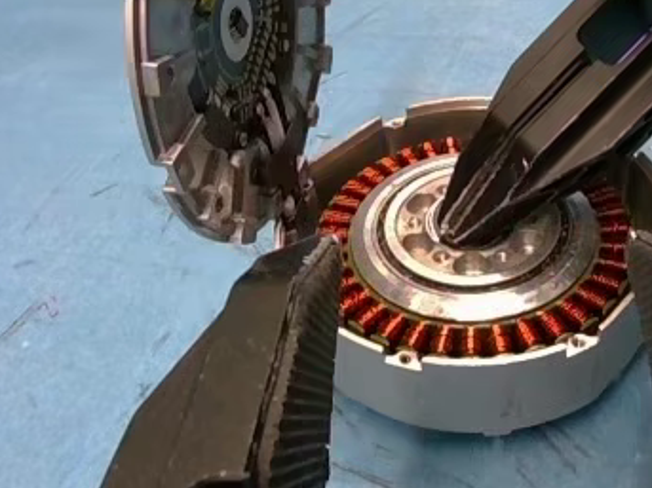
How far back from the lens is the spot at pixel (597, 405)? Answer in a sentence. Its depth is about 0.167 metres.
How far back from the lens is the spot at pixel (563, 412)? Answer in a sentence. Its depth is about 0.157 metres.
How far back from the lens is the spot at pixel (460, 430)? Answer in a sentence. Its depth is about 0.159 metres.
